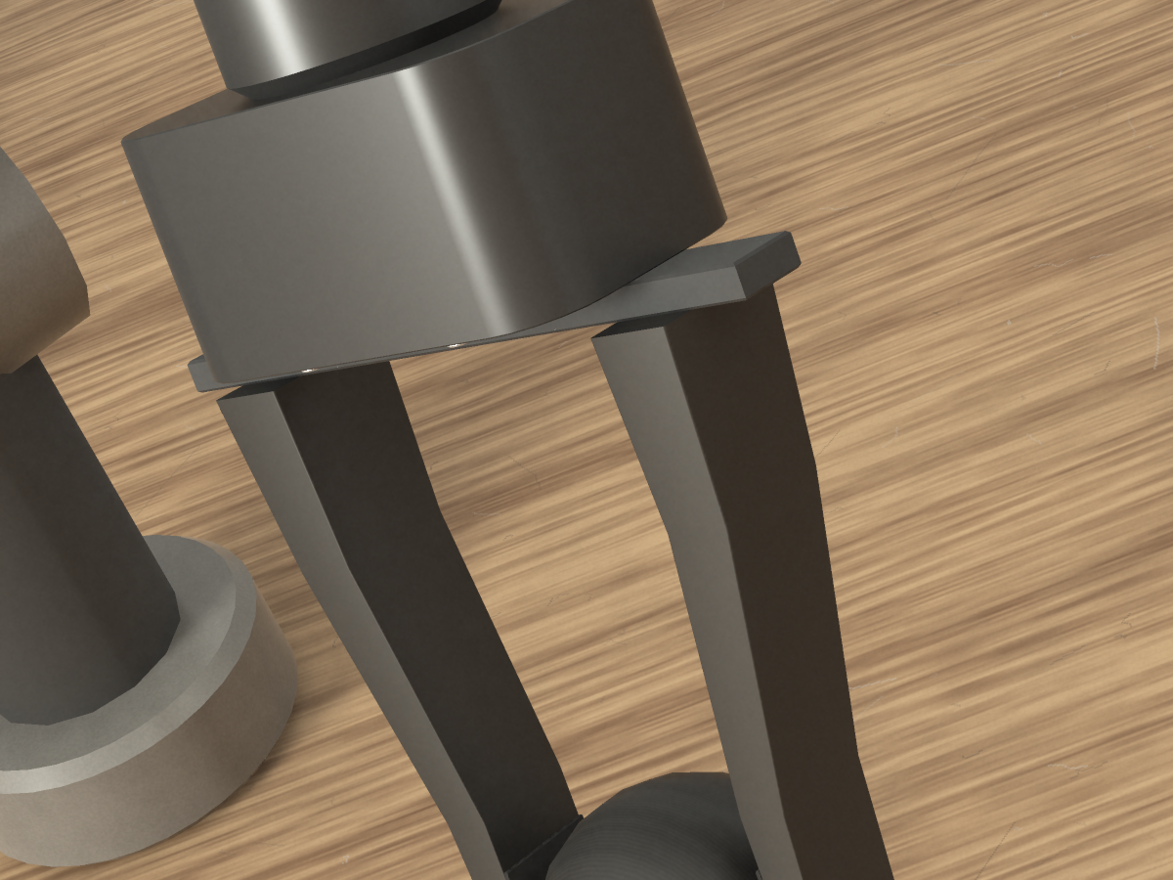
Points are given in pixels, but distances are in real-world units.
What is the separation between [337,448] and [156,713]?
255 mm

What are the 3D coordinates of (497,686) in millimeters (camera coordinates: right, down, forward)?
(-16, 43, 547)

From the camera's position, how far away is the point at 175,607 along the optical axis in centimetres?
79.7

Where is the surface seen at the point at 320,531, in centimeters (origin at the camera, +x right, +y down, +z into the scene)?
(-4.5, 1.6, 53.1)

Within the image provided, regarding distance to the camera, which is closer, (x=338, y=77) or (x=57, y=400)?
(x=338, y=77)

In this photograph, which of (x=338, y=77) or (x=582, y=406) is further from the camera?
(x=582, y=406)

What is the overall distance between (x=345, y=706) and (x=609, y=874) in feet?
0.978

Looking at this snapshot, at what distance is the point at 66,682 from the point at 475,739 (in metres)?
0.257

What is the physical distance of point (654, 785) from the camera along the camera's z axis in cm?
52.7

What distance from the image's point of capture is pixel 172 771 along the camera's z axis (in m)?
0.773

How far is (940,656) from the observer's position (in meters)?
0.739

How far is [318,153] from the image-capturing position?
474 mm

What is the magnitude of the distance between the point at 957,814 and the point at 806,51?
346 millimetres

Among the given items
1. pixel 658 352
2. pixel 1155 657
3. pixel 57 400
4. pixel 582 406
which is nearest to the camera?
pixel 658 352

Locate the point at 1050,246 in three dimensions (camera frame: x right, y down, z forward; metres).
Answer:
(0.127, -0.053, 0.850)

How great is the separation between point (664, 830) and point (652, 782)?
16 millimetres

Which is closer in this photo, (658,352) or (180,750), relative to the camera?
(658,352)

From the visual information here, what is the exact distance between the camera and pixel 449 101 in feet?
1.495

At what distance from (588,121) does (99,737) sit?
348 mm

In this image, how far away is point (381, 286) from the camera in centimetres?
47.7

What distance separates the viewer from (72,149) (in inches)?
43.33

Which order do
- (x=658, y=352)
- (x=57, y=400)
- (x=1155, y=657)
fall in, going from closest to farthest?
(x=658, y=352)
(x=1155, y=657)
(x=57, y=400)

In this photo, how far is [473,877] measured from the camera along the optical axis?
546mm
